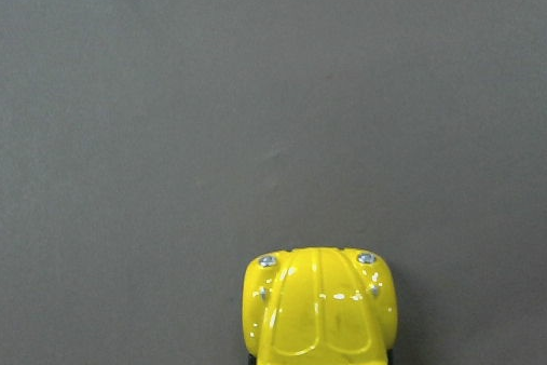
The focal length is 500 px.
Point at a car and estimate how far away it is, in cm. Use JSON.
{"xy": [318, 305], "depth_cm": 13.5}
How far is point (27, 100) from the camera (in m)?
0.208
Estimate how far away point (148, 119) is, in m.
0.200
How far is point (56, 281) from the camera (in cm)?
18.4
